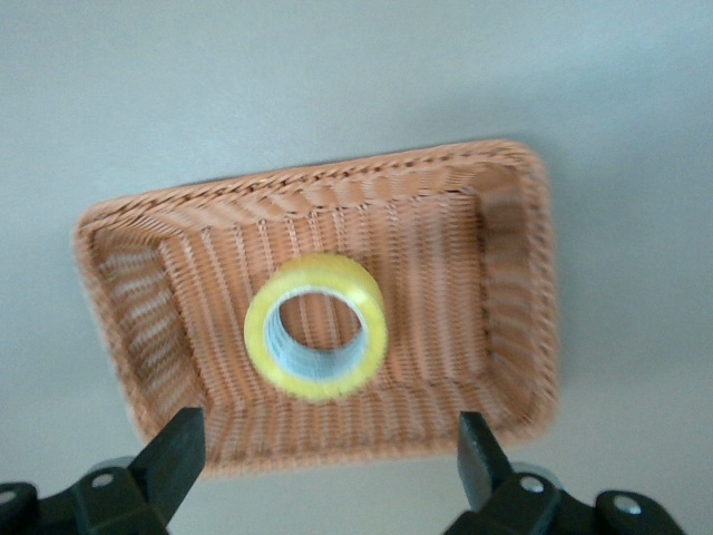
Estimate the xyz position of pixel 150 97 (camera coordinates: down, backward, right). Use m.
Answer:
(-0.138, -0.339, -0.165)

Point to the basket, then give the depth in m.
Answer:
(491, 223), 0.346 m

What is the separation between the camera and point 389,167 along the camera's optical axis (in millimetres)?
296

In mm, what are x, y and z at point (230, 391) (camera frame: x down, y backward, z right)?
(114, -411, -124)

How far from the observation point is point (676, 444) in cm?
41.6

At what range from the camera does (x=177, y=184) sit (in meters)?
0.36

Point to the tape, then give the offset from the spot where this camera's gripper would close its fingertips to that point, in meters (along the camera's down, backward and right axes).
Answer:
(318, 326), offset (-0.014, -0.226, -0.027)

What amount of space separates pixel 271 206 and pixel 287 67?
108 mm

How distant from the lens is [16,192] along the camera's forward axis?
36.2cm

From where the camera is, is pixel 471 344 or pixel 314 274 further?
pixel 471 344

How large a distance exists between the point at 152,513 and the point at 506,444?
1.071 ft

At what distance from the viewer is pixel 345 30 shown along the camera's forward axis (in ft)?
1.06

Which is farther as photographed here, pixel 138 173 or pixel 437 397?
pixel 437 397

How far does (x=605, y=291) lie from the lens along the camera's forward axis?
0.38 m

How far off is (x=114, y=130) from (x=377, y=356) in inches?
10.99

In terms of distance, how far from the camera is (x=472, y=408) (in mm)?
378

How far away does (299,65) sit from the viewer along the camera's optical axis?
32.9 centimetres

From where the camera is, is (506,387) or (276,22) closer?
(276,22)

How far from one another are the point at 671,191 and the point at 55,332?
1.820ft
